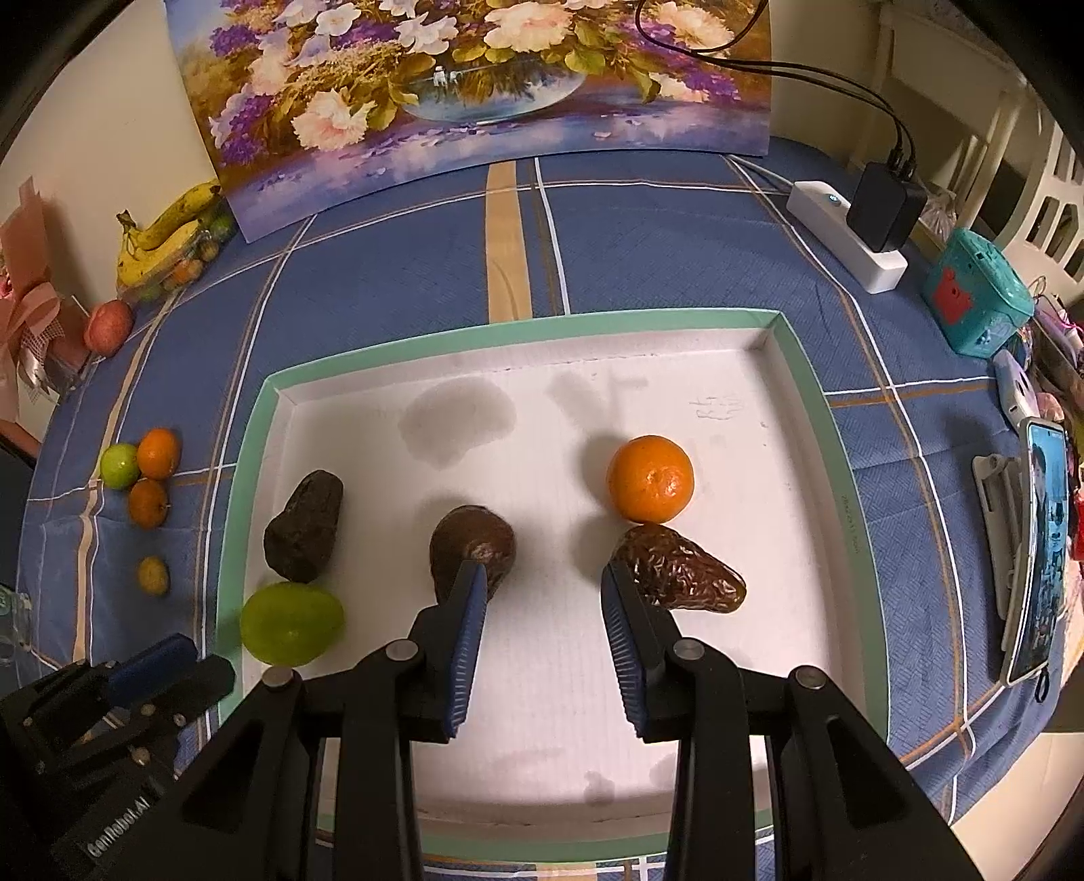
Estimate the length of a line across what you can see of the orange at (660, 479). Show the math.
True size: about 3.4 cm
Endpoints: (607, 479), (693, 479)
Size in the image = 693 - 607 = 86 px
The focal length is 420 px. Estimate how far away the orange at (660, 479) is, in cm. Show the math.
Depth = focal length * true size / size in the image = 420 * 3.4 / 86 = 16.6 cm
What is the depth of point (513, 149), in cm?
30.9
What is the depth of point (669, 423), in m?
0.19
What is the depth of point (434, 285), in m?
0.24
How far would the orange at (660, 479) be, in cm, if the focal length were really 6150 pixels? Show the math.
Depth = focal length * true size / size in the image = 6150 * 3.4 / 86 = 243.1 cm
